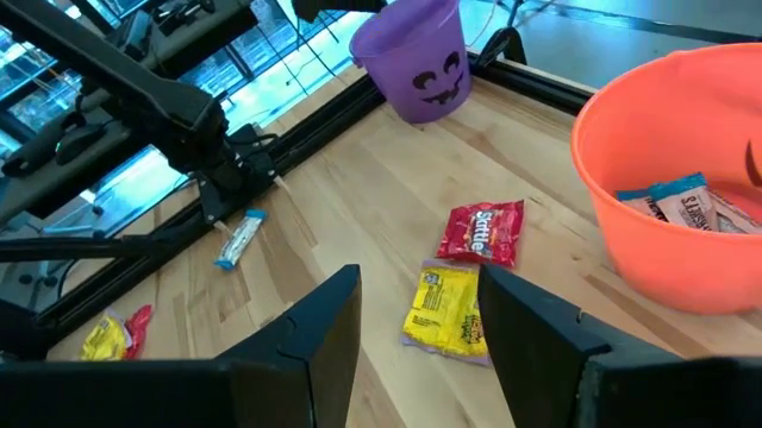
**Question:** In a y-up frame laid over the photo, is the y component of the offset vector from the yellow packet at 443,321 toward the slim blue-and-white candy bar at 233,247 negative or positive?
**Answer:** positive

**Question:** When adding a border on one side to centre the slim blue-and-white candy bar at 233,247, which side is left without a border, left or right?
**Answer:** right

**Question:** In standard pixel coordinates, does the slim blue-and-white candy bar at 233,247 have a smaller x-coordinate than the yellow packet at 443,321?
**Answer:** yes

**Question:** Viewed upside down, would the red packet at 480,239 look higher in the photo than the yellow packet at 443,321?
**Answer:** no

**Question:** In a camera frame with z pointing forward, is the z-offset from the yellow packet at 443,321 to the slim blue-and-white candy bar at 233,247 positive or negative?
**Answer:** positive

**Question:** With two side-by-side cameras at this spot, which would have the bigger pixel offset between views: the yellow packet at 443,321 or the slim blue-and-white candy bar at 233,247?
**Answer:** the yellow packet

